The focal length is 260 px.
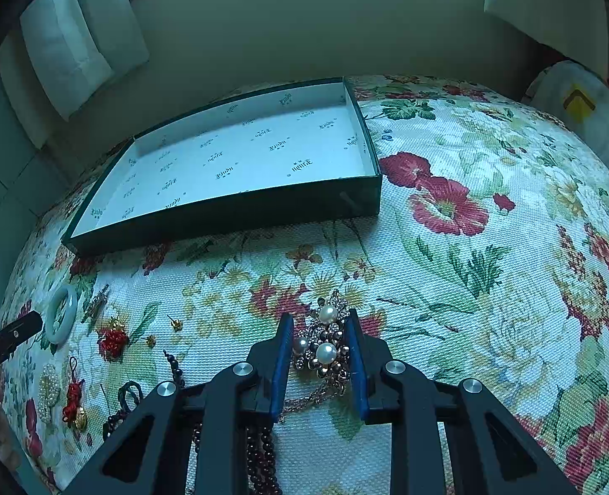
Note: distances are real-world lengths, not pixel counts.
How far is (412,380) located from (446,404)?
0.046 ft

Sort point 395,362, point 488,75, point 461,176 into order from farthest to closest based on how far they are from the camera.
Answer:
point 488,75 → point 461,176 → point 395,362

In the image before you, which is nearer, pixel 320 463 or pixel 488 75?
pixel 320 463

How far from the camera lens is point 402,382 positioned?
0.210 ft

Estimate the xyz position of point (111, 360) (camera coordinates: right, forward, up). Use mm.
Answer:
(-148, 139, -83)

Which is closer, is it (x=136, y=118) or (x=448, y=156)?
(x=448, y=156)

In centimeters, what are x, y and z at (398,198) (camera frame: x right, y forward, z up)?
(6.8, 17.6, 3.6)

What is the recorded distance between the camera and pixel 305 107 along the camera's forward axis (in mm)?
292

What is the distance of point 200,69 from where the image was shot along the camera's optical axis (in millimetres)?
431

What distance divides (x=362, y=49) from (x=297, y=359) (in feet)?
1.887

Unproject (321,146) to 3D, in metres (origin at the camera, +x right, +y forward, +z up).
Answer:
(0.015, 0.229, 0.095)

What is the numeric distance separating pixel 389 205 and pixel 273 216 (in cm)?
8.1

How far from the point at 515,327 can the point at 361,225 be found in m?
0.120

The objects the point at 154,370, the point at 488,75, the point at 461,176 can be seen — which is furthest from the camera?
the point at 488,75

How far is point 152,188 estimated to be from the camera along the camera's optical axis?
0.255m

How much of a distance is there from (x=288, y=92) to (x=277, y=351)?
0.304 metres

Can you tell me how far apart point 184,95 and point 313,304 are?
57.6cm

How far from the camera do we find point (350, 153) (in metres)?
0.215

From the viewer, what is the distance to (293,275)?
0.155m

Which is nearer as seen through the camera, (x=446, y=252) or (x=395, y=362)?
(x=395, y=362)

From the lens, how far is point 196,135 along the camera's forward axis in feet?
1.023

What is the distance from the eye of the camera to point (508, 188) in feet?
0.539

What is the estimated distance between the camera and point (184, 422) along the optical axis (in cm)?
5.9
